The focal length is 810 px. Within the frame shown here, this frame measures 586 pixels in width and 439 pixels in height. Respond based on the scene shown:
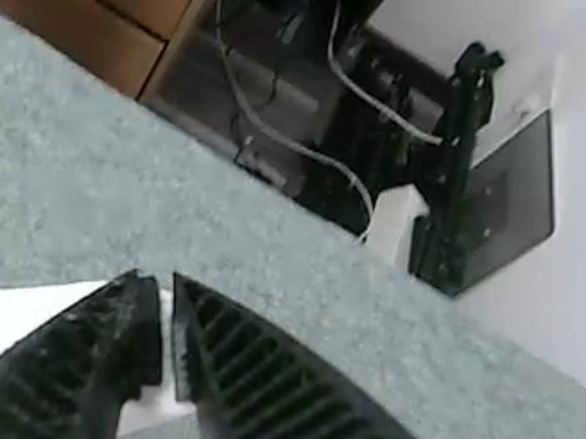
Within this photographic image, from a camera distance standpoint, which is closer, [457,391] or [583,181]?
[457,391]

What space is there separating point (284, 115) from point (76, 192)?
98.4 cm

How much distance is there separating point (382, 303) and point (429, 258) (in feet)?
2.260

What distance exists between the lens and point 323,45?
1.387 meters

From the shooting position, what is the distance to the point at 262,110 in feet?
4.475

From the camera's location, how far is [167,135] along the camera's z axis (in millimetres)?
458

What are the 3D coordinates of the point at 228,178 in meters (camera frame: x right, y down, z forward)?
(-0.037, -0.023, 0.462)

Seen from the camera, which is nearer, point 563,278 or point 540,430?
point 540,430

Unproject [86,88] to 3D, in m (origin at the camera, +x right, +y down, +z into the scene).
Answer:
(-0.116, -0.074, 0.449)

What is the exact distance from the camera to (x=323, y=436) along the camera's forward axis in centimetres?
9.8

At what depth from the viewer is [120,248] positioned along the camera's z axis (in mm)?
408

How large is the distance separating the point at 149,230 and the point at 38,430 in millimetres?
329

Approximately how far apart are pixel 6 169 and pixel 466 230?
845 mm

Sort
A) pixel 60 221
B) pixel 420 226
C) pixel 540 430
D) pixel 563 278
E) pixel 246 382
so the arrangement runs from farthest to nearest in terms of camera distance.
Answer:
pixel 420 226, pixel 563 278, pixel 540 430, pixel 60 221, pixel 246 382

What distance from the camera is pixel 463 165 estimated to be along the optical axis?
47.66 inches

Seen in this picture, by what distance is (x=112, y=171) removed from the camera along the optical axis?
0.429 metres

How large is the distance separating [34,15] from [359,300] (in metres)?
0.809

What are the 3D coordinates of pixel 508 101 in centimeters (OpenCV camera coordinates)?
(31.0, -17.2, 120.5)

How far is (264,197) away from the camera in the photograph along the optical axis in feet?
1.534

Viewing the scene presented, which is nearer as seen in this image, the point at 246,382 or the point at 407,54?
the point at 246,382

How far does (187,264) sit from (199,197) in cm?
4.3

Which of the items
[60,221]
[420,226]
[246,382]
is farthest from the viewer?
[420,226]

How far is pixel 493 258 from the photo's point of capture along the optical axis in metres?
1.059
